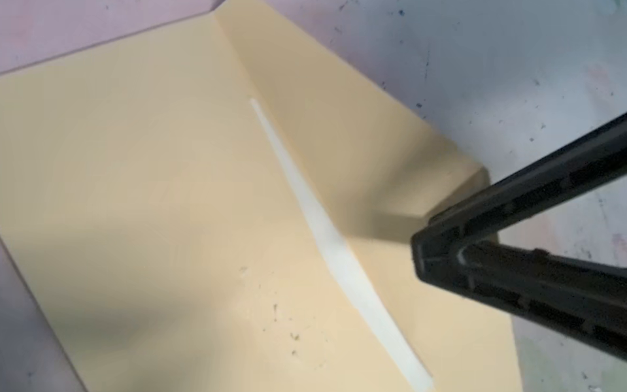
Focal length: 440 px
Camera-to-surface at (428, 169) range? Answer in a sentence. -> Its depth is about 7.0 in.
Camera-to-surface at (423, 165) range? Answer in a sentence. -> Its depth is about 7.0 in.
Camera-to-surface at (524, 92) range? Answer in a sentence. -> Its depth is about 12.4 in.
Camera-to-surface at (17, 62) range? Answer in a sentence. -> Its depth is about 5.2 in.
Camera-to-surface at (343, 389) range? Answer in a sentence. -> Its depth is about 6.5 in.
Camera-to-surface at (188, 340) range? Answer in a sentence. -> Its depth is about 5.4 in.
For this image, determine the depth of the surface at (260, 57). Tell me briefly. -> Looks like 7.5 in.
